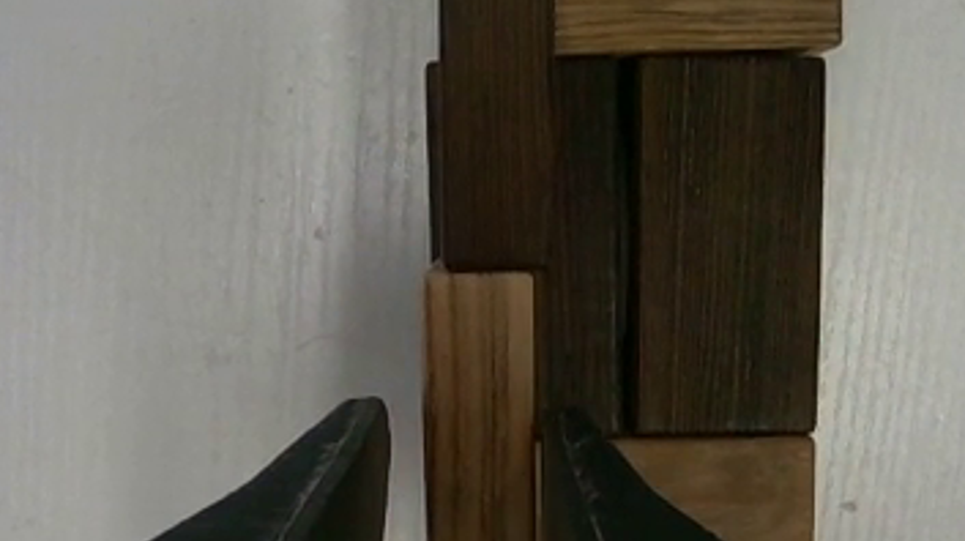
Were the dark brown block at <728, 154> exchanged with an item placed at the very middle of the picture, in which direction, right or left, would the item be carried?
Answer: Right
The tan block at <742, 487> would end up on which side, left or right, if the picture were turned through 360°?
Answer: Right
